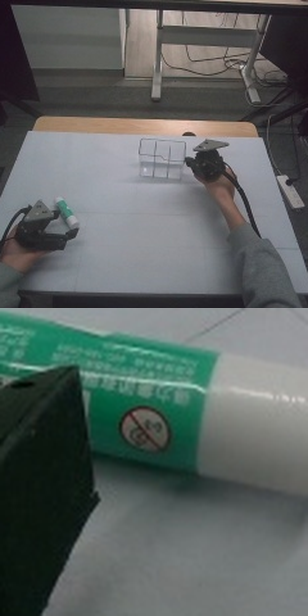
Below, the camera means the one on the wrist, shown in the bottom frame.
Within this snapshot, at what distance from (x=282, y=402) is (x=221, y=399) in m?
0.012

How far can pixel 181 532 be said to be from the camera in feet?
0.405

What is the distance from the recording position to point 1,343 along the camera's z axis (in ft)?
0.392

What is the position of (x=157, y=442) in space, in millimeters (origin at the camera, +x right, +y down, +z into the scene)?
(1, -4, 116)

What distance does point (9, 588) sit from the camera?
0.081m

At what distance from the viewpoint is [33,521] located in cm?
8.7

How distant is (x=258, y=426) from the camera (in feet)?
0.364

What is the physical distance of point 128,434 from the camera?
11.6 centimetres

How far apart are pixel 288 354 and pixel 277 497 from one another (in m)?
0.039

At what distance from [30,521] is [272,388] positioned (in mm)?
53

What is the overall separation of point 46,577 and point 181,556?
0.036m

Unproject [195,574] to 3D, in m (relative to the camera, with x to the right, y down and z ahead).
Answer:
(0.009, 0.023, 0.119)

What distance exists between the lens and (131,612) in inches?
4.62

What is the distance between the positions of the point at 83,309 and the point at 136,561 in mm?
69

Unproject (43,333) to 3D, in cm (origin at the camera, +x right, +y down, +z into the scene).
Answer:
(-2.1, -2.6, 12.0)

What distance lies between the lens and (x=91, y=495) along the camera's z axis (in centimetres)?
11.4

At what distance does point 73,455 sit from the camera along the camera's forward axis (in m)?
0.099

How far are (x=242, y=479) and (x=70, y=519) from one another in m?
0.036
